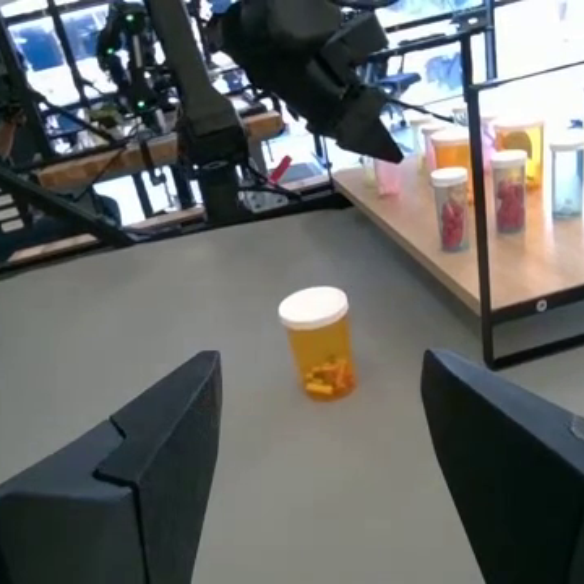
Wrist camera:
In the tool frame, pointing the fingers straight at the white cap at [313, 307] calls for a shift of 1.1 cm to the right and 7.3 cm down.
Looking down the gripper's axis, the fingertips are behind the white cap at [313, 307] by 21.7 cm.
